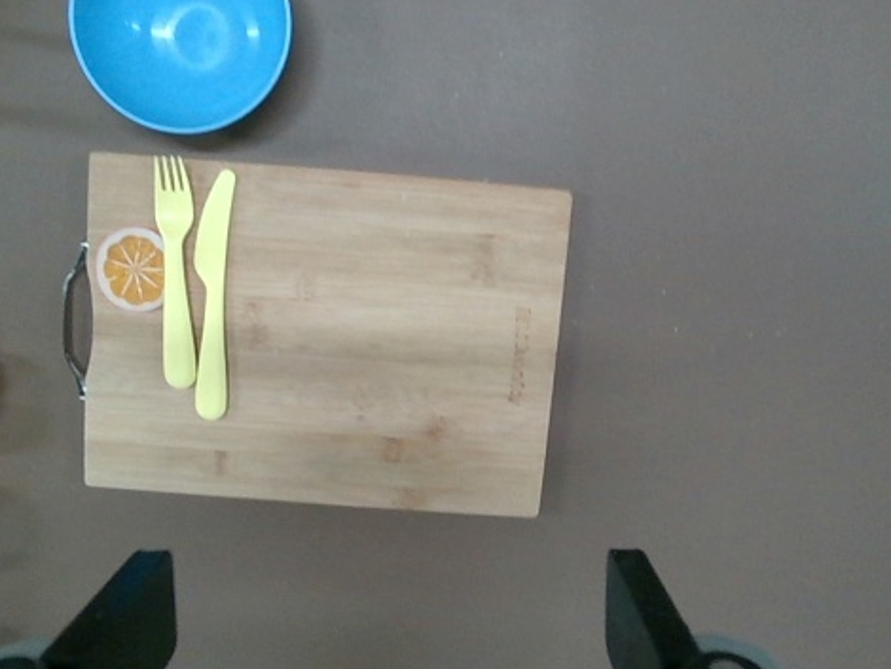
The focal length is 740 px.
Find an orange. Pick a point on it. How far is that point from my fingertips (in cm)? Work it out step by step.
Where the fingertips would meet: pixel (392, 566), depth: about 16.4 cm
Orange: pixel (131, 253), depth: about 49.6 cm
Ahead = object depth - fingertip depth = 49.6 - 16.4 = 33.2 cm
Right of the fingertips: about -19.7 cm
Down from the fingertips: about -8.6 cm
Straight-line distance = sqrt(ahead^2 + right^2 + down^2) = sqrt(33.2^2 + (-19.7)^2 + (-8.6)^2) = 39.6 cm
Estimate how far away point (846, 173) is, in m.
0.519
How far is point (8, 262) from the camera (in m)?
0.511
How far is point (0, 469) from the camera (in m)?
0.530
